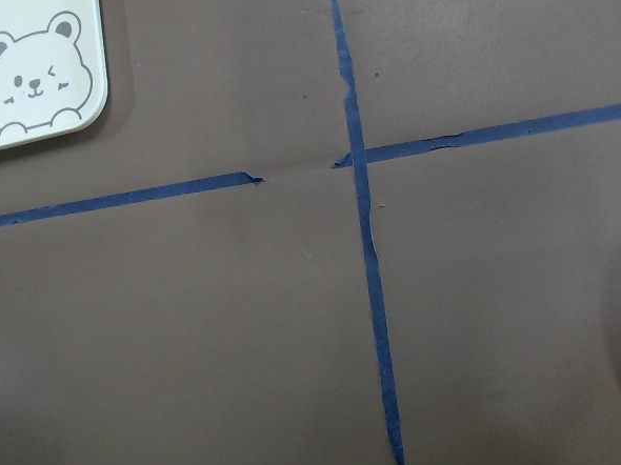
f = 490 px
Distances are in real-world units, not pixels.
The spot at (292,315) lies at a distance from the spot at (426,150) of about 6.0in.
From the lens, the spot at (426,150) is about 13.4in away.
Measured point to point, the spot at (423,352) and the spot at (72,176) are 12.3in apart.
